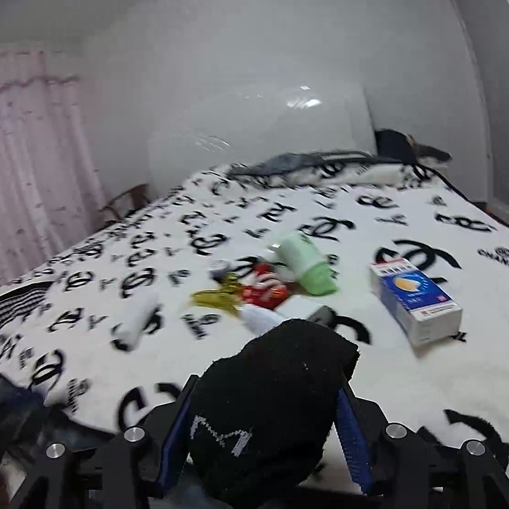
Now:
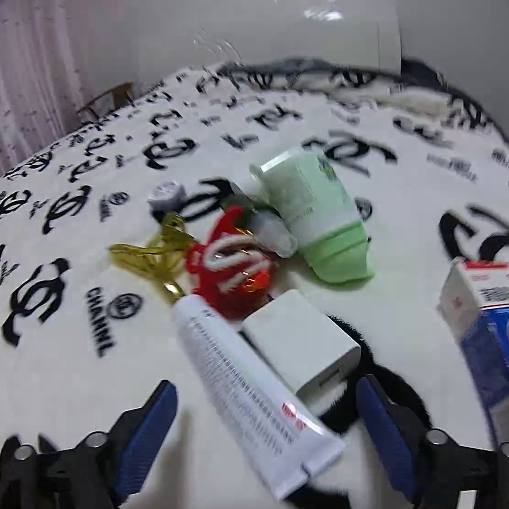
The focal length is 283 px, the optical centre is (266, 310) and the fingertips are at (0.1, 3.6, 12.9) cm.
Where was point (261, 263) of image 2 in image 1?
[281, 285]
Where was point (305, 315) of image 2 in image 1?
[303, 302]
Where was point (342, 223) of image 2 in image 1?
[315, 263]
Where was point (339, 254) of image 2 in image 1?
[316, 278]
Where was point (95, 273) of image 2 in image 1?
[183, 309]
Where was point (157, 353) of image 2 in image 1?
[234, 333]
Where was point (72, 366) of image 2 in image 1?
[181, 347]
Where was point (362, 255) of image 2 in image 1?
[327, 277]
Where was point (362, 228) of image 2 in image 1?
[328, 265]
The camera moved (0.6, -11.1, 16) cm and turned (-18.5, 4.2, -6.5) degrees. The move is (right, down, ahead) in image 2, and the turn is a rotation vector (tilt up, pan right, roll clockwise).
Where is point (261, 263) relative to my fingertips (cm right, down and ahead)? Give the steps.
In image 1: (281, 285)
Lens distortion: small
With the camera's turn undone = (281, 285) rotated by (18.5, -4.2, 6.5) degrees = (269, 188)
Parallax in y = 188 - 263 = -75 px
Pixels from centre = 188 - 310 = -122 px
Depth = (focal length * move down - pixels from centre * move ahead) / parallax = (283 * (-11.1) - (-122) * 16) / (-75) = (-3141.3 - (-1952)) / (-75) = -1189.3 / (-75) = 15.9 cm
Right of the camera = (x - centre x) * depth / focal length = (261 - 266) * 15.9 / 283 = -0.3 cm
Down from the camera = (y - centre y) * depth / focal length = (263 - 310) * 15.9 / 283 = -2.6 cm
Offset = (right, down, depth) - fingertips = (-0.3, -2.6, 15.9) - (0.1, 3.6, 12.9) = (-0.4, -6.2, 3.0) cm
If I closed now, would that point be between the fingertips? no
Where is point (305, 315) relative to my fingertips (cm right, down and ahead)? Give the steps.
In image 1: (303, 302)
Lens distortion: small
With the camera's turn undone = (303, 302) rotated by (18.5, -4.2, 6.5) degrees = (290, 210)
Parallax in y = 210 - 315 = -105 px
Pixels from centre = 210 - 310 = -100 px
Depth = (focal length * move down - pixels from centre * move ahead) / parallax = (283 * (-11.1) - (-100) * 16) / (-105) = (-3141.3 - (-1600)) / (-105) = -1541.3 / (-105) = 14.7 cm
Right of the camera = (x - centre x) * depth / focal length = (305 - 266) * 14.7 / 283 = 2.0 cm
Down from the camera = (y - centre y) * depth / focal length = (315 - 310) * 14.7 / 283 = 0.3 cm
Offset = (right, down, depth) - fingertips = (2.0, 0.3, 14.7) - (0.1, 3.6, 12.9) = (1.9, -3.3, 1.8) cm
If I closed now, would that point be between the fingertips? no
